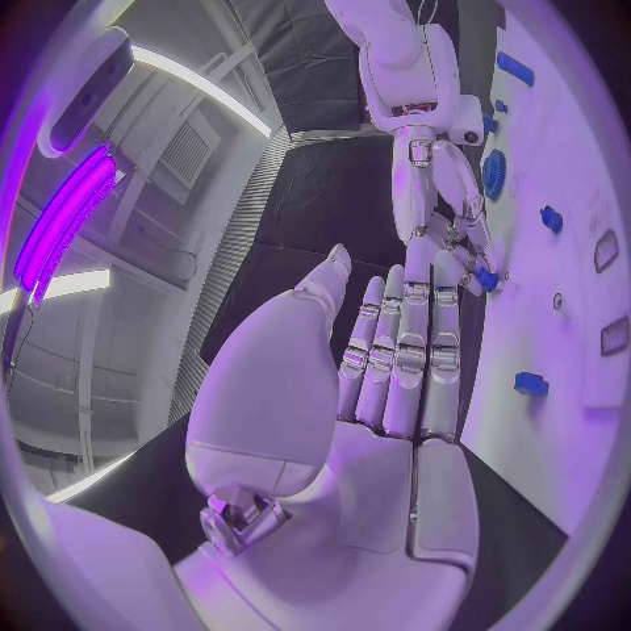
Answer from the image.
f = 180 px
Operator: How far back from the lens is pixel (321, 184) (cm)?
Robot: It's about 99 cm away.
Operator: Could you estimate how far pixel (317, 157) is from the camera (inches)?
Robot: The camera is 42 in from pixel (317, 157).
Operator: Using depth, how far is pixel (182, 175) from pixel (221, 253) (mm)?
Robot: It comes to 911 mm.
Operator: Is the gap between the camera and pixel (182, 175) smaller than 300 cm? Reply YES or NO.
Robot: YES.
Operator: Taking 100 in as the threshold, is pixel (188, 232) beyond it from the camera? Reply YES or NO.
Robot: NO.
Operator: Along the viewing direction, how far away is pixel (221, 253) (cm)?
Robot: 128 cm or so.
